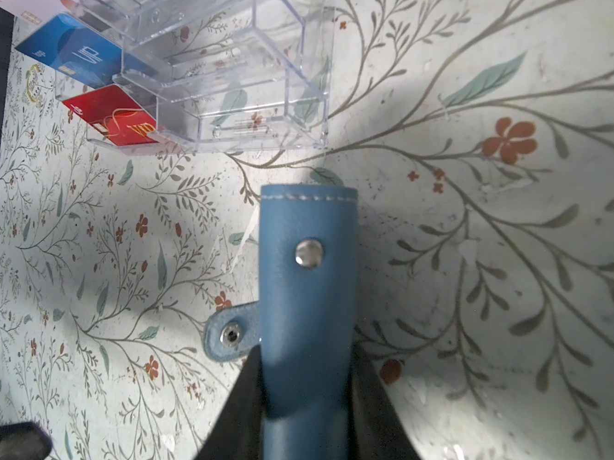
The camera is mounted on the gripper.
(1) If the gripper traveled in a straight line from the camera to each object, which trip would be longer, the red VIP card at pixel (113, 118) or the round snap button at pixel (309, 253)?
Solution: the red VIP card
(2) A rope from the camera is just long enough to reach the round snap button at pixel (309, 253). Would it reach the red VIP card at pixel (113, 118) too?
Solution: no
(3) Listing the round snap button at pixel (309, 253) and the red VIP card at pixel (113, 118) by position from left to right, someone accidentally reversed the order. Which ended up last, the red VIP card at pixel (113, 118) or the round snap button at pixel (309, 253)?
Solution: the red VIP card
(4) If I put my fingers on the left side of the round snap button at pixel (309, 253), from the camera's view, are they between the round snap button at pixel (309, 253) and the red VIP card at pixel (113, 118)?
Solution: yes
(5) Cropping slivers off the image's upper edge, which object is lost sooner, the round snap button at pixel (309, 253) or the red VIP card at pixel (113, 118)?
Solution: the red VIP card
